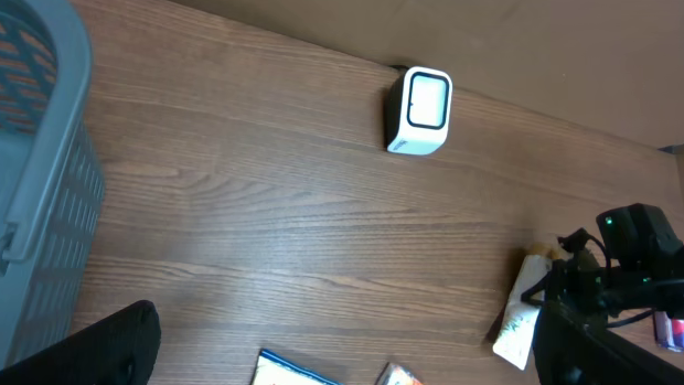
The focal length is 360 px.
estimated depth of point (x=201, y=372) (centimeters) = 44
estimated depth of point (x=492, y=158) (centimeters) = 70
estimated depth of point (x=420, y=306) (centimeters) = 57
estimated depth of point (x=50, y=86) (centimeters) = 31
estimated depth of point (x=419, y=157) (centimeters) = 63
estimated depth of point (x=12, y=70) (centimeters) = 29
